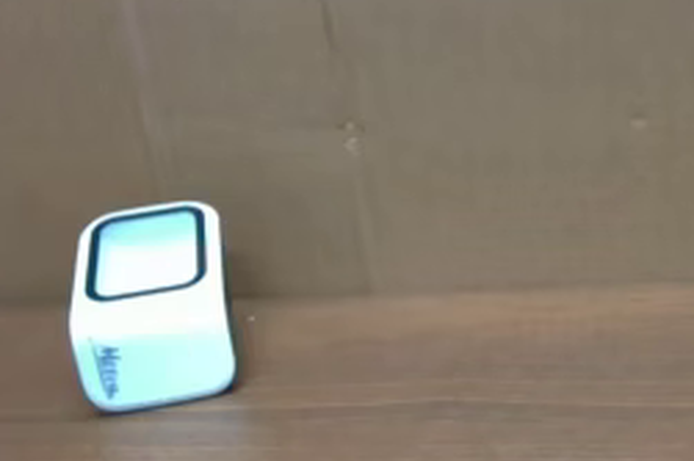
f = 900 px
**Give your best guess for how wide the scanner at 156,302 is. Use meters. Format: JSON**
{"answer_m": 0.089}

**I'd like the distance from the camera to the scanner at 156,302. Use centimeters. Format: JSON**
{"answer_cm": 52.2}

